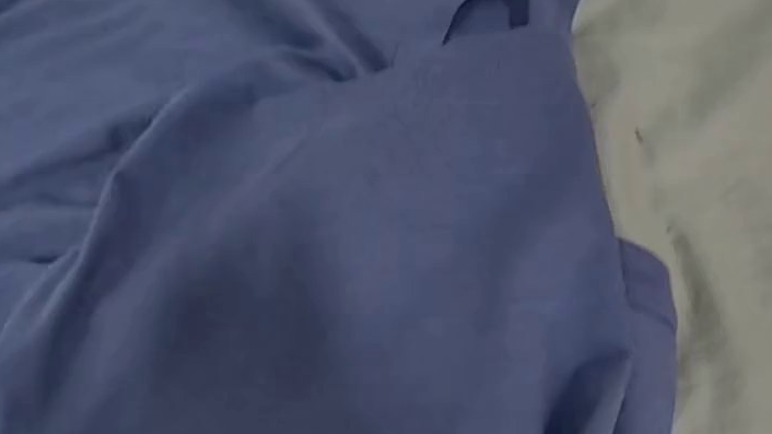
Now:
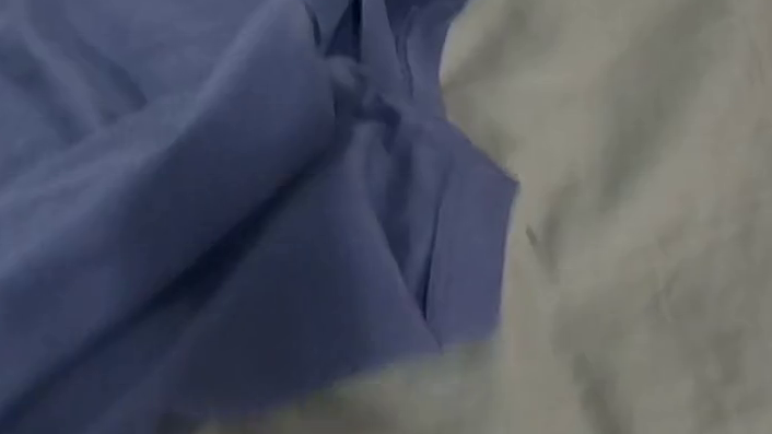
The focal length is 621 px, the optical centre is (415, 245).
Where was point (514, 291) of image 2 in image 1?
[626, 167]
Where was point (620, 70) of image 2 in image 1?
[707, 44]
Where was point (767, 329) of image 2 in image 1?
out of view
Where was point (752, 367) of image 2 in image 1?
out of view
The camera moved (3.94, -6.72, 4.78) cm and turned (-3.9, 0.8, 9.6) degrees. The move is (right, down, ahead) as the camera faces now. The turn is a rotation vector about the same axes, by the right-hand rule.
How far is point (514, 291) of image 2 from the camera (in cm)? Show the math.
In image 1: (626, 167)
Lens distortion: too large to triangulate
Estimated depth ≈ 16.5 cm
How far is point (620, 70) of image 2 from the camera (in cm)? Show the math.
In image 1: (707, 44)
Lens distortion: too large to triangulate
Estimated depth ≈ 19.0 cm
